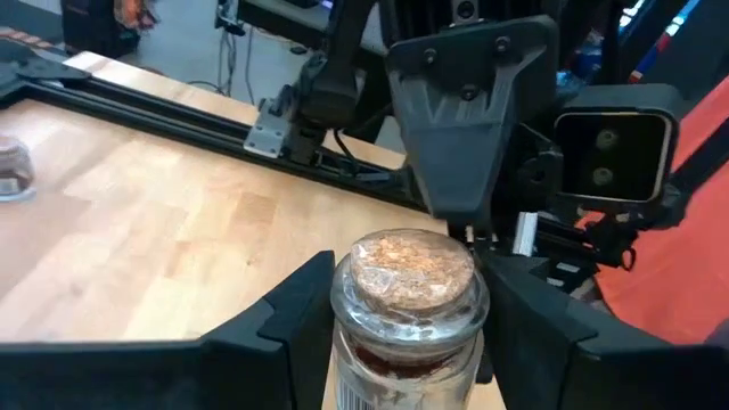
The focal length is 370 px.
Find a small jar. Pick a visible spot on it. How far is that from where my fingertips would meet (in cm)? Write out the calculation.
Where the fingertips would meet: at (401, 273), depth ~ 11.0 cm
Small jar: at (408, 288), depth ~ 8.4 cm
Ahead = object depth - fingertip depth = 8.4 - 11.0 = -2.6 cm
Right of the fingertips ~ -0.1 cm
Down from the fingertips ~ -0.1 cm
Straight-line distance = sqrt(ahead**2 + right**2 + down**2) = sqrt((-2.6)**2 + (-0.1)**2 + (-0.1)**2) = 2.6 cm
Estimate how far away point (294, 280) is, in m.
0.083
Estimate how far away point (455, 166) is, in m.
0.105
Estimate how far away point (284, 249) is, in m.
0.445
